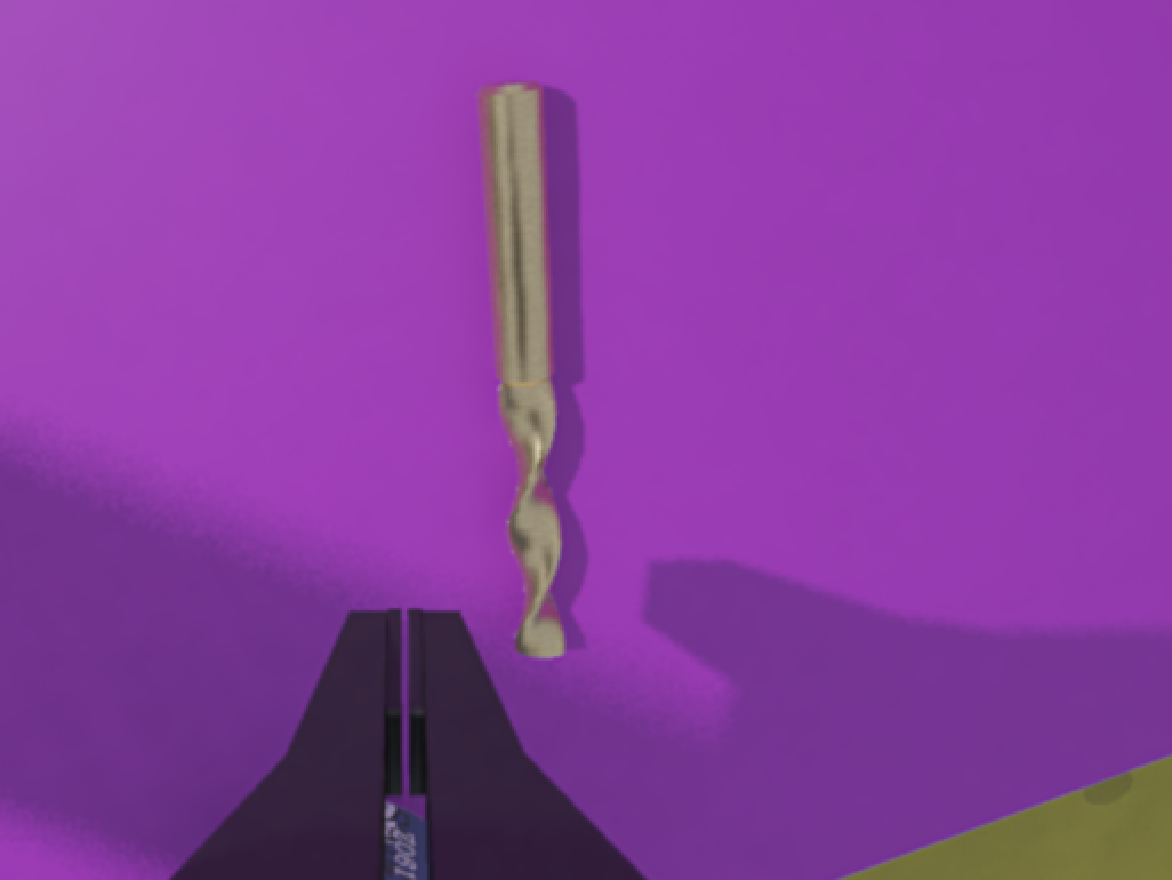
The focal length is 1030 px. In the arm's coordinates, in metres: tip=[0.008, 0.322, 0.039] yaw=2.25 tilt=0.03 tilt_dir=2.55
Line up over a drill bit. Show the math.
Drill bit: at (524, 337)
Where the gripper would land: (394, 461)
Gap right in the image ≈ 0.024 m
Gap up in the image ≈ 0.030 m
Image right, in the arm's axes = (cos(yaw), sin(yaw)) = (cos(2.25), sin(2.25)) = (-0.628, 0.778)
Image up, in the arm's axes = (-sin(yaw), cos(yaw)) = (-0.778, -0.628)
Move = gap right × image right + gap up × image up = 0.024 × (-0.628, 0.778) + 0.030 × (-0.778, -0.628) = (-0.038, 0.000) m
New position = tip + move = (0.008, 0.322) + (-0.038, 0.000) = (-0.030, 0.322) m
Distance to move = √((-0.038)² + 0.000²) = 0.038 m
Lined up before moving (within 0.02 m)? 0.038 ≥ 0.02, so no
